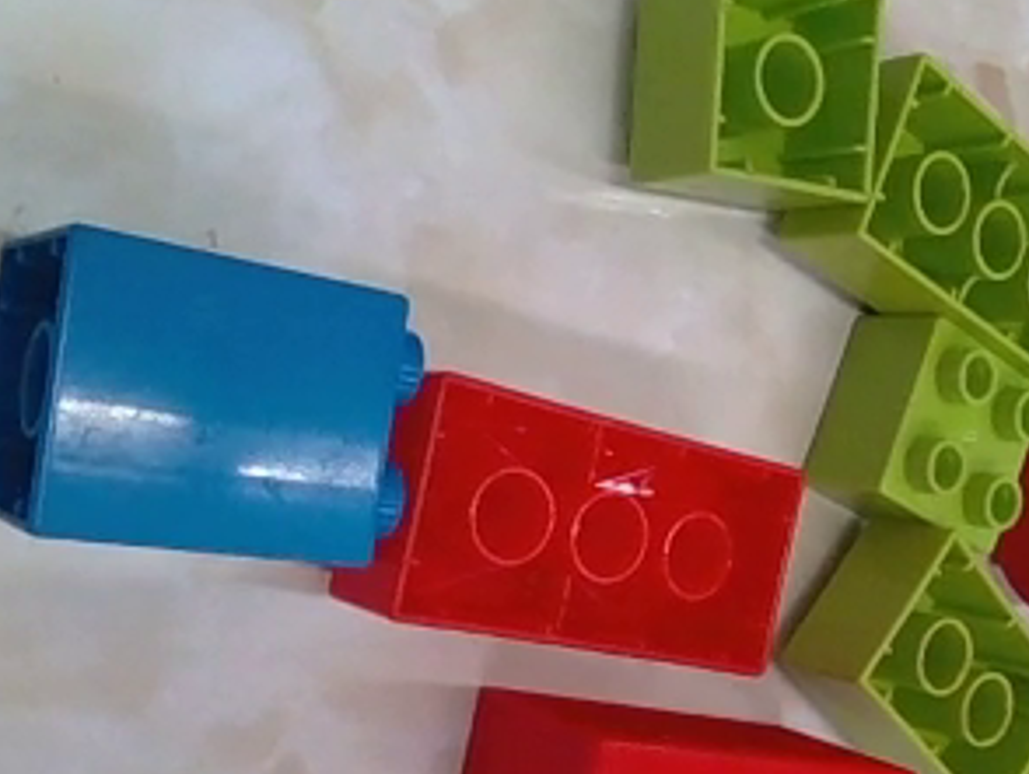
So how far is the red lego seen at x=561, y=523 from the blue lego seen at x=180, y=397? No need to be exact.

58 millimetres

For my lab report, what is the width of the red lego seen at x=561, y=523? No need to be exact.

31 millimetres

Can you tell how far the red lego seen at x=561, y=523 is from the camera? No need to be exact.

184 millimetres

